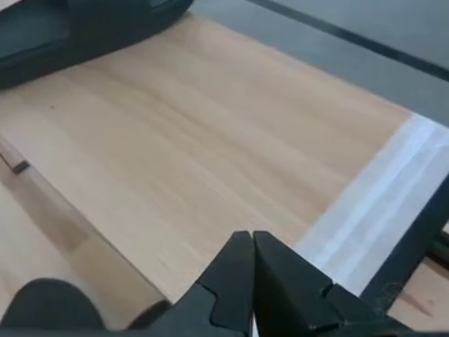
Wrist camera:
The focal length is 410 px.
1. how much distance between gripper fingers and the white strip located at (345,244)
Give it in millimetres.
122
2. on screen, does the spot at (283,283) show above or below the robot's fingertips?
below
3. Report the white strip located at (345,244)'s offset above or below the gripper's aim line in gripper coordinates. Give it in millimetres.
down 53
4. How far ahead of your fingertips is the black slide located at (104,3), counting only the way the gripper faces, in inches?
9.4
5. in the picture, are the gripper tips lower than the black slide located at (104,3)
yes
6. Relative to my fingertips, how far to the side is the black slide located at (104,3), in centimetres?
left 9.4
